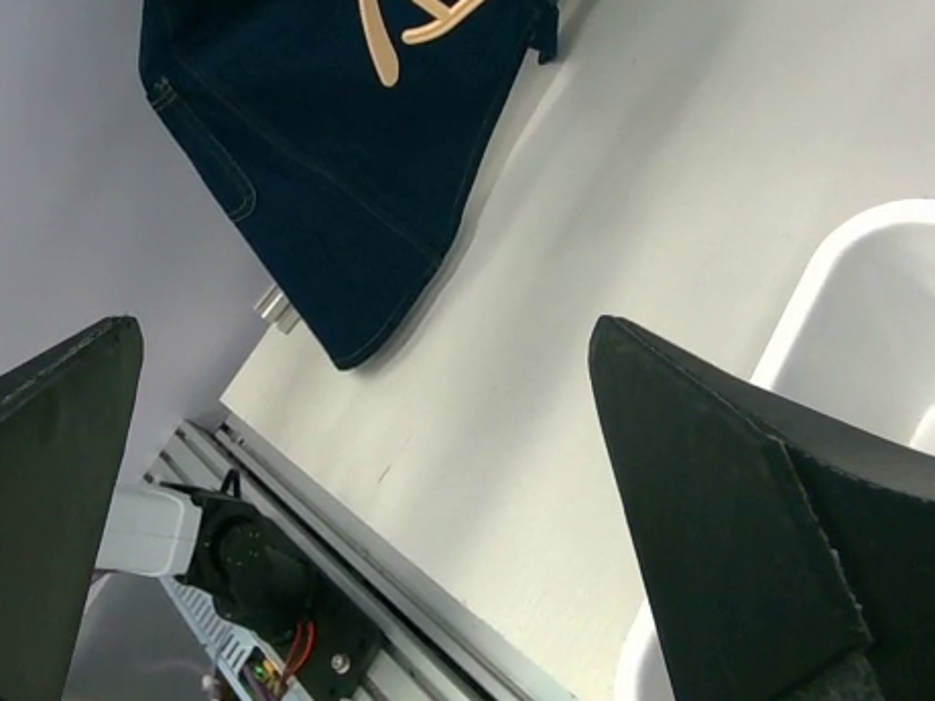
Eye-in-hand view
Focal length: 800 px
Left/right offset of the white plastic bin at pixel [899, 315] with respect to the end effector?

Right 0.259 metres

Looking down the gripper's axis, how far ahead of the tips is the white plastic bin?

0.134 metres

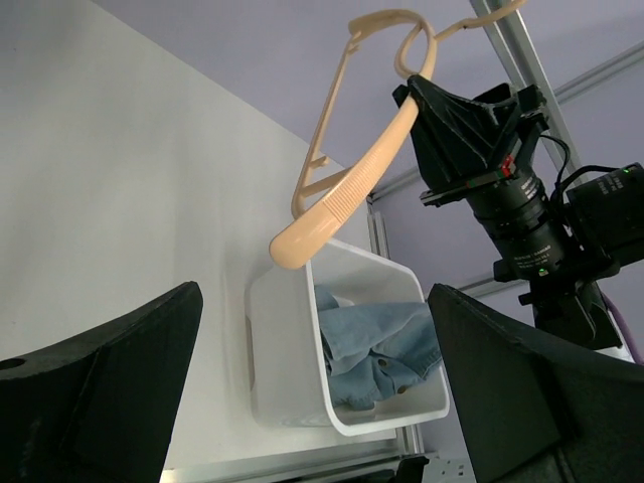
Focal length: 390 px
Left/right offset of the white plastic bin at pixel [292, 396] with respect to the end effector?

Left 0.040 metres

Looking down the gripper's axis, how far ahead of the tips is the white plastic bin?

0.099 metres

